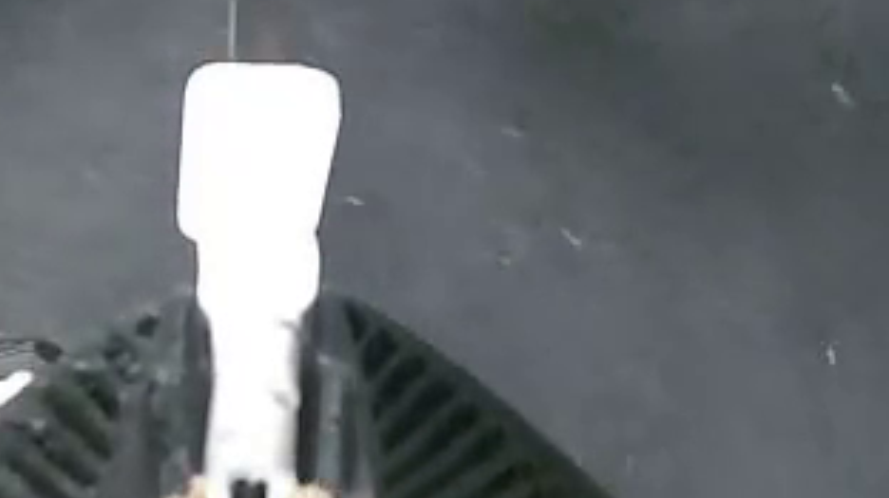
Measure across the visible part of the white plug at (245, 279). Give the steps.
Physical size: about 1.2 cm
Opposite edges: (196, 274), (318, 287)
Apparent size = sqrt((318 - 196)^2 + (287 - 274)^2) = 123 px
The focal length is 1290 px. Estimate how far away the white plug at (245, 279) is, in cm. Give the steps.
Depth = focal length * physical size / apparent size = 1290 * 1.2 / 123 = 12.6 cm
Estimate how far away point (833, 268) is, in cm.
19.0
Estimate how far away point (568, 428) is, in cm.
20.8
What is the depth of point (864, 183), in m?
0.183
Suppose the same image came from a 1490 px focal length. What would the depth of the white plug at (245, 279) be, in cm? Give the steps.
Depth = focal length * physical size / apparent size = 1490 * 1.2 / 123 = 14.5 cm
